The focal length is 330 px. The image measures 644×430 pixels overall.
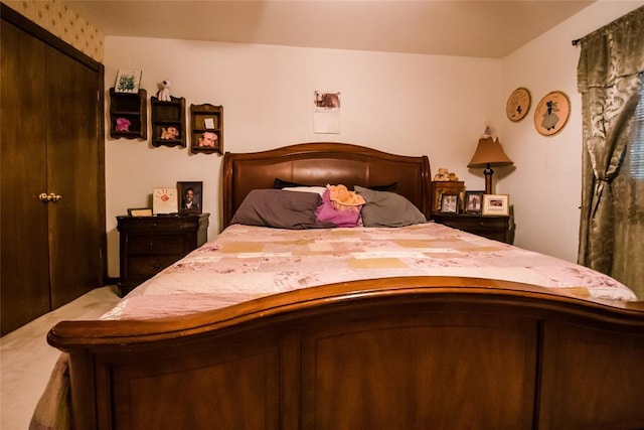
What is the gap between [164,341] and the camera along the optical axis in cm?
75

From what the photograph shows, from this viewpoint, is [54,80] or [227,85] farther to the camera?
[227,85]

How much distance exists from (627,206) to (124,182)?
396 centimetres

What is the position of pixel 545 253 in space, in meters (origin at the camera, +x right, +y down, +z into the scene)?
(1.99, 0.34, 2.96)

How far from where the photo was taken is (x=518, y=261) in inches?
51.7

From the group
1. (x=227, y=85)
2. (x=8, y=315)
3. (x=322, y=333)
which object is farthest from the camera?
(x=227, y=85)

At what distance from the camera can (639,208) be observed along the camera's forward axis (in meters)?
2.11

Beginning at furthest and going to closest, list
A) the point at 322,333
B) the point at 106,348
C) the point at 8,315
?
the point at 8,315 → the point at 322,333 → the point at 106,348

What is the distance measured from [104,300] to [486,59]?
4.27 m

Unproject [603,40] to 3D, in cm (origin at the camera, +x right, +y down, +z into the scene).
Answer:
(197, -122, 232)

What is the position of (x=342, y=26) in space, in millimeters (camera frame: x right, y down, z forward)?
(175, -1594, 2814)

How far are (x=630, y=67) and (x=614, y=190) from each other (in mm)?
789

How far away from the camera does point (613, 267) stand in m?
2.27

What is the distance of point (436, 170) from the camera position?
3463 millimetres

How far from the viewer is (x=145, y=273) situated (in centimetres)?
273

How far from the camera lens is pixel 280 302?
32.2 inches

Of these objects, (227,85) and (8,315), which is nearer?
(8,315)

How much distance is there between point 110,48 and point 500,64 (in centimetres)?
384

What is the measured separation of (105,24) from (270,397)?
10.9 ft

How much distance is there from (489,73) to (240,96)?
2.57 meters

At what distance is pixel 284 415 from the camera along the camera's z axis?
869 millimetres

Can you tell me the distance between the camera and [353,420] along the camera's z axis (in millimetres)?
915
